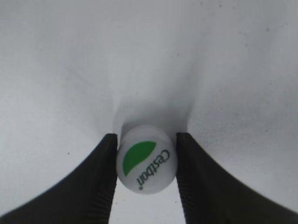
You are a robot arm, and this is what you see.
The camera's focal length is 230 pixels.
Measured across, the cap at (145,159) comes to 2.8 cm.
Along the camera's viewing axis, the cap at (145,159) is 10.6 cm out.
